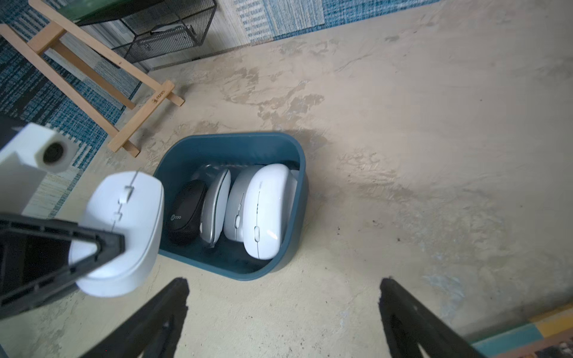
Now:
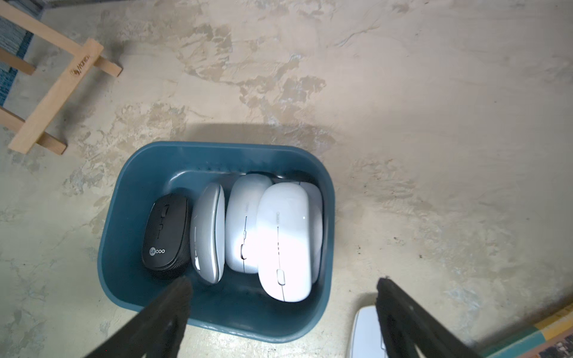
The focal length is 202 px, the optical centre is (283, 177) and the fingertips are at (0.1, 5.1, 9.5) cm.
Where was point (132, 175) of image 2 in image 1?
[170, 162]
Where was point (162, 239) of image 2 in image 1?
[181, 209]
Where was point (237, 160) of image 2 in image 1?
[245, 152]
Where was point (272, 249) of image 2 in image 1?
[253, 209]
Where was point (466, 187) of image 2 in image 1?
[448, 175]
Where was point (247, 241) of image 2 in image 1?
[240, 211]
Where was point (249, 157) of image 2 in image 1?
[253, 149]
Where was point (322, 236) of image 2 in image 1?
[296, 205]
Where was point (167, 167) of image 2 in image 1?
[197, 160]
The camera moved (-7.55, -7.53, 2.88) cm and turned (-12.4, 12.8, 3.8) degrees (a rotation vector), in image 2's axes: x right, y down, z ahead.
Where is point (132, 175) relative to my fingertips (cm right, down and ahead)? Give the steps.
Match in image 1: (170, 162)
Lens distortion: small
With the camera's turn undone = (170, 162) rotated by (12.4, -12.8, -3.8) degrees = (92, 121)
Parallax in y = 121 - 175 = -54 px
Pixels from centre = 121 - 177 = -56 px
Depth = (focal length * move down - pixels from centre * move ahead) / parallax = (202 * (-7.53) - (-56) * 2.88) / (-54) = (-1521.06 - (-161.28)) / (-54) = -1359.78 / (-54) = 25.2 cm
Right of the camera = (x - centre x) * depth / focal length = (132 - 283) * 25.2 / 202 = -18.8 cm
Down from the camera = (y - centre y) * depth / focal length = (175 - 177) * 25.2 / 202 = -0.2 cm
Offset = (right, down, depth) - fingertips = (-18.8, -0.2, 25.2) - (0.1, 5.1, 9.5) = (-18.9, -5.3, 15.7) cm
Between the fingers? no
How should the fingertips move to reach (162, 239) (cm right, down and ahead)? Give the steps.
Match in image 1: (181, 209)
Lens distortion: small
With the camera's turn undone = (181, 209) rotated by (12.4, -12.8, -3.8) degrees = (120, 176)
Parallax in y = 176 - 239 = -63 px
Pixels from centre = 176 - 177 = -1 px
Depth = (focal length * move down - pixels from centre * move ahead) / parallax = (202 * (-7.53) - (-1) * 2.88) / (-63) = (-1521.06 - (-2.88)) / (-63) = -1518.18 / (-63) = 24.1 cm
Right of the camera ≈ -14.4 cm
Down from the camera ≈ 7.0 cm
Offset = (right, down, depth) - fingertips = (-14.4, 7.0, 24.1) - (0.1, 5.1, 9.5) = (-14.5, 1.9, 14.6) cm
Between the fingers? no
